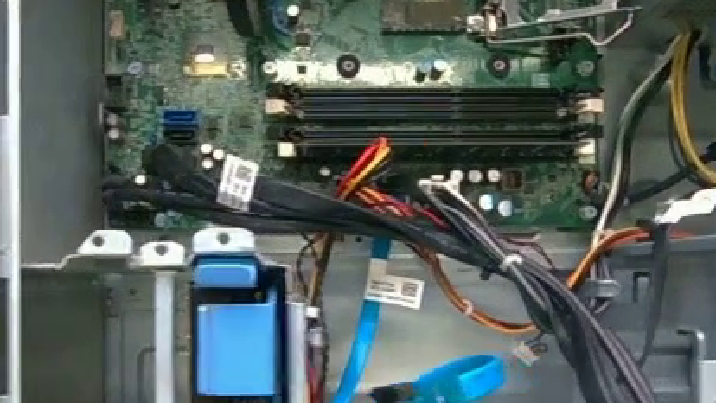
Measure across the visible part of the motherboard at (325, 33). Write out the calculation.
Actual span ≈ 23.7 cm
Endpoints: (107, 32), (598, 36)
Span in pixels = √((598 - 107)² + (36 - 32)²) = 491 px
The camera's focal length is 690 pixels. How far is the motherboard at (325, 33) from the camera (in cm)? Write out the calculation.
Distance from the camera = focal length · actual span / span in pixels = 690 · 23.7 / 491 = 33.3 cm
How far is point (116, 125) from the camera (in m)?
0.33
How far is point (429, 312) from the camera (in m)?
0.36
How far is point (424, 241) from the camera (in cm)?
28.1
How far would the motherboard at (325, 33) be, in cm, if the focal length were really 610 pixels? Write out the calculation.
Distance from the camera = focal length · actual span / span in pixels = 610 · 23.7 / 491 = 29.4 cm
